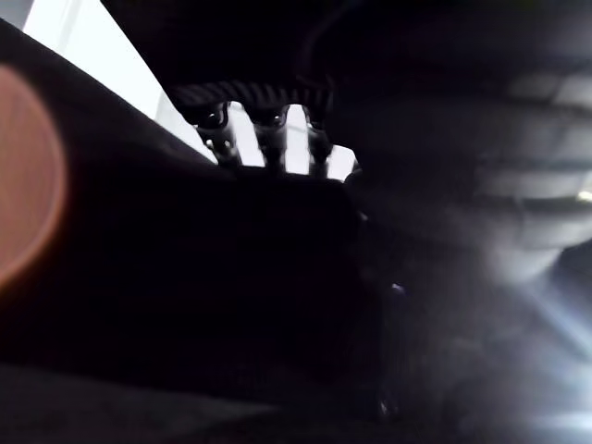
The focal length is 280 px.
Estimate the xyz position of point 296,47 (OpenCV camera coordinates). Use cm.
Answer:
(-0.2, -4.2, 6.4)

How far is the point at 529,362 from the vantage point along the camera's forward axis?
7.1 cm

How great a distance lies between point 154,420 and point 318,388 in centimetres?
4.3

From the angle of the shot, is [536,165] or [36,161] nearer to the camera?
[536,165]

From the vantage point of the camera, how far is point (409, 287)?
0.264ft

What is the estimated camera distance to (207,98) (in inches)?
3.62

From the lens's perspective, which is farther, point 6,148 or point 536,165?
point 6,148

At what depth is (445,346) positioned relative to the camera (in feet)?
0.263

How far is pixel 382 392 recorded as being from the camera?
0.077 metres

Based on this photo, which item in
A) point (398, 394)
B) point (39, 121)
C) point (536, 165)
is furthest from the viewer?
point (39, 121)

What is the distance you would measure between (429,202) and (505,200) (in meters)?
0.015

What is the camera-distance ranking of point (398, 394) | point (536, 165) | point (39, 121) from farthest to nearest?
point (39, 121) → point (398, 394) → point (536, 165)

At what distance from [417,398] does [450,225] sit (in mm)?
48

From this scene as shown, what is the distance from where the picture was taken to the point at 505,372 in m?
0.071

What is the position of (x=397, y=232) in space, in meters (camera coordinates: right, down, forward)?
(0.024, 0.000, 0.074)

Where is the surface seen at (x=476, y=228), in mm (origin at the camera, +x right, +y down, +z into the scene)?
(40, -1, 66)

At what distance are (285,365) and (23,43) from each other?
0.150 m

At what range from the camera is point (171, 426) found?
6.3 cm

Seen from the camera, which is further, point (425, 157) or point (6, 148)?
point (6, 148)

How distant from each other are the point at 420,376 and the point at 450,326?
0.017 m

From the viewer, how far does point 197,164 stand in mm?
126

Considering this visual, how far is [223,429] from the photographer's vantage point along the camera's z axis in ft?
0.216

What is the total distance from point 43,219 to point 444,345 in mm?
159
